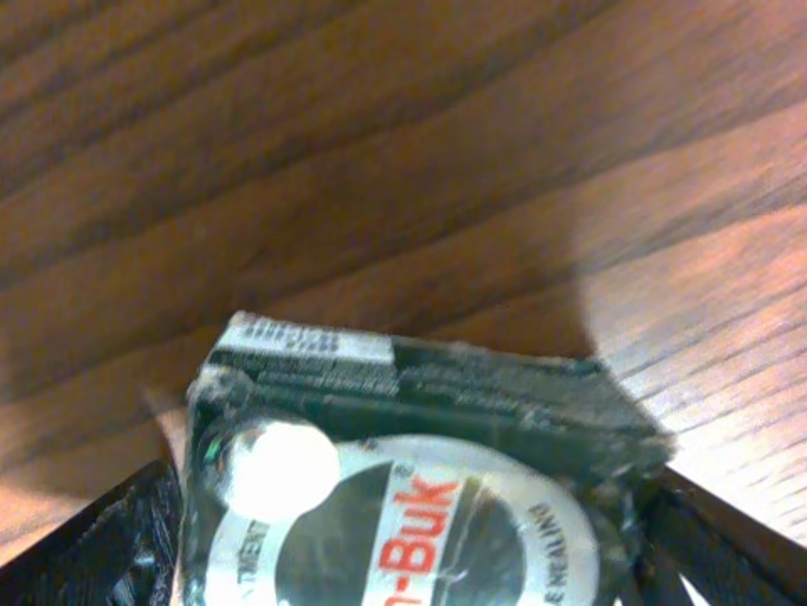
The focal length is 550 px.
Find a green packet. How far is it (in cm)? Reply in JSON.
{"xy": [417, 472], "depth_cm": 6.8}
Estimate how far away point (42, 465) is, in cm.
9.5
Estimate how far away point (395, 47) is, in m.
0.08
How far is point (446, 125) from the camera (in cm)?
8.0
